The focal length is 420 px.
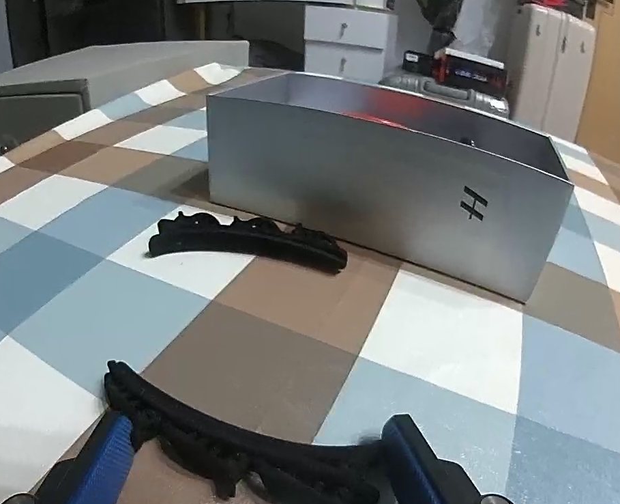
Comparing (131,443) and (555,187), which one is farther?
(555,187)

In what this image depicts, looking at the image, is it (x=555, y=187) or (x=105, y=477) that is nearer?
(x=105, y=477)

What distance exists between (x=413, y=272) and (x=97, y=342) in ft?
0.472

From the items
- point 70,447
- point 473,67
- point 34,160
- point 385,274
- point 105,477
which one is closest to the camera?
point 105,477

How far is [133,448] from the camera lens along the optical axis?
103mm

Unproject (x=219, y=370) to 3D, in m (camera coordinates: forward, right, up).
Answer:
(0.138, -0.031, -0.040)

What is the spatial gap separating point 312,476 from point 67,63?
69.5 centimetres

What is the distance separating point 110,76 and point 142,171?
0.229m

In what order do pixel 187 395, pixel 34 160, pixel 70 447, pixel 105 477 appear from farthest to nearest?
pixel 34 160 > pixel 187 395 > pixel 70 447 > pixel 105 477

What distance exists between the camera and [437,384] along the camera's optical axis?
0.141m

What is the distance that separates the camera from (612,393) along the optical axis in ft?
0.465

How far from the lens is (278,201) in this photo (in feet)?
0.722

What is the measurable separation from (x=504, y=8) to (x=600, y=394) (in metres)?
2.154

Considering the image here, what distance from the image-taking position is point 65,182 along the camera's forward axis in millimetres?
259

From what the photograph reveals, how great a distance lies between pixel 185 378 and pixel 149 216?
0.393 ft

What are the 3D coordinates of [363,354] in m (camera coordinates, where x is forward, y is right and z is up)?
(0.151, 0.020, -0.037)

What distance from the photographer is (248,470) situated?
0.102 m

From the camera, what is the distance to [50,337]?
140 mm

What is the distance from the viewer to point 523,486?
0.107 m

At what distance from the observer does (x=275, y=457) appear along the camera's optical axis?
101 mm

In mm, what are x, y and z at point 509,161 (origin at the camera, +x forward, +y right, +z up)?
(161, 84, 40)

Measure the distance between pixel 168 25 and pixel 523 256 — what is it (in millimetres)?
2065

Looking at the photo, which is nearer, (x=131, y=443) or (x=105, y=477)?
(x=105, y=477)
